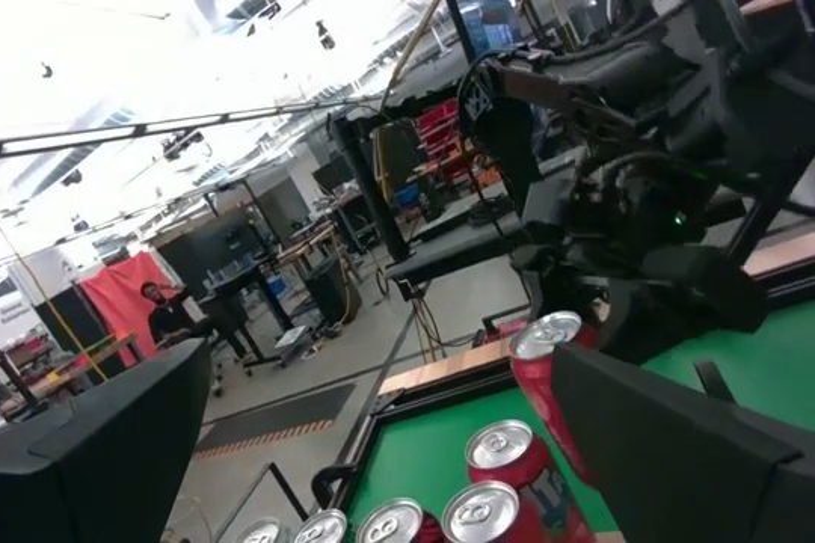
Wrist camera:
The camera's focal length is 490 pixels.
I'm trying to aim at the red strawberry canned beverage at pixel (399, 513) — tell me the sideways and up/down shift. [centimeters] Roughly is fine. Count right and up as positive.
(3, -23)

I'm trying to aim at the red can at pixel (509, 453) — tell me the sideways and up/down shift. [centimeters] Roughly is fine. Count right and up as positive.
(11, -19)

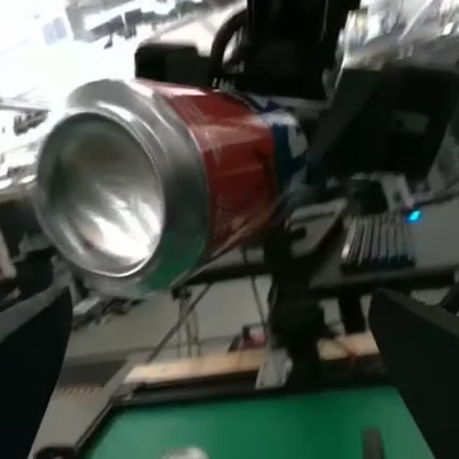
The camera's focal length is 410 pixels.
I'm trying to aim at the can at pixel (171, 160) — tell me the sideways and up/down shift. [centimeters] Roughly is fine. Positive means right and up.
(-1, 4)

